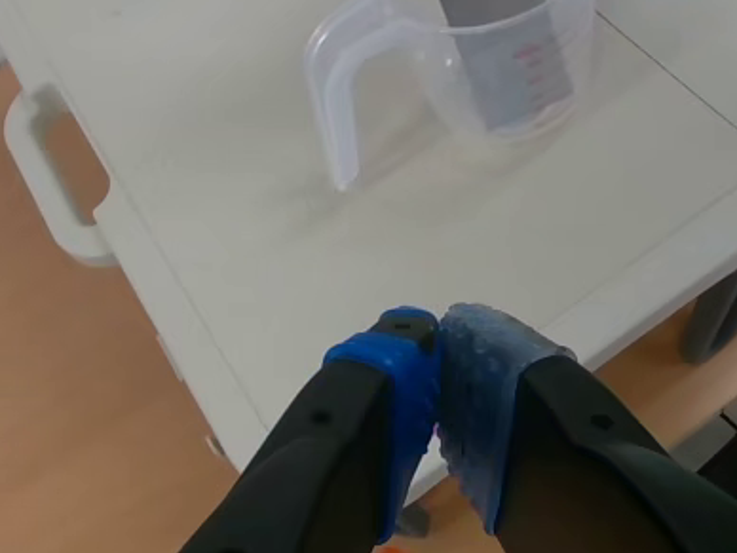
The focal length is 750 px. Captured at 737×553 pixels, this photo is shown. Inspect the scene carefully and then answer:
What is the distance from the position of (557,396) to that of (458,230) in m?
0.259

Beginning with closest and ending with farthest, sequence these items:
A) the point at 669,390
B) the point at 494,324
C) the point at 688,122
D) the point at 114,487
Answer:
the point at 494,324, the point at 688,122, the point at 669,390, the point at 114,487

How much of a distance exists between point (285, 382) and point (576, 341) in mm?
128

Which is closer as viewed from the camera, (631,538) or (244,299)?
(631,538)

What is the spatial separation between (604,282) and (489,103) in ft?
0.303

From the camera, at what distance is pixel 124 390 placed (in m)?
0.604

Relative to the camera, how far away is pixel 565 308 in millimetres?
323

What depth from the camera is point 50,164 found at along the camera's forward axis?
439mm

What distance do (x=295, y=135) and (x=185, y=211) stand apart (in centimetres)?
7.0

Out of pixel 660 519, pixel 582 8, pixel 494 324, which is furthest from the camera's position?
pixel 582 8

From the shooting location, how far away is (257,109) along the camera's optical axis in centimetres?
41.0

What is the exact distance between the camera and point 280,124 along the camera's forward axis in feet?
1.318

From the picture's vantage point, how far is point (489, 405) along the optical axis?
0.356 feet

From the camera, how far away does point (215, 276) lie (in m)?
0.368

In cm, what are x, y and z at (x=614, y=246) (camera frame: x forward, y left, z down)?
(33.0, -10.9, -1.3)

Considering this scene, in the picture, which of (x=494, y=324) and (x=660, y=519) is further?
(x=494, y=324)

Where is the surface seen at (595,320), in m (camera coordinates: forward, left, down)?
(0.318, -0.097, 0.019)

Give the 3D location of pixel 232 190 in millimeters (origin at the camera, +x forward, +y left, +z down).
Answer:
(389, 70, -44)

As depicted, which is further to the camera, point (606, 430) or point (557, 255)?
point (557, 255)

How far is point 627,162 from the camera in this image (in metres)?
0.346

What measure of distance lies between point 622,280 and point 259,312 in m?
0.165

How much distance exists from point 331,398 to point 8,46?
465 mm

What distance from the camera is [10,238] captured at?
27.52 inches
